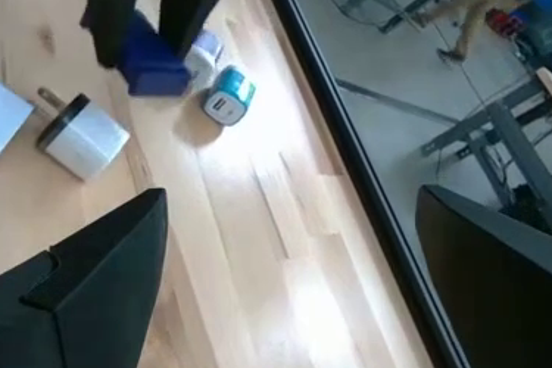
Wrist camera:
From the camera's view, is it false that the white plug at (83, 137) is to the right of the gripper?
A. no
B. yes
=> B
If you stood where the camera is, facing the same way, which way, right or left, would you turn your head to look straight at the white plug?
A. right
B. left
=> B
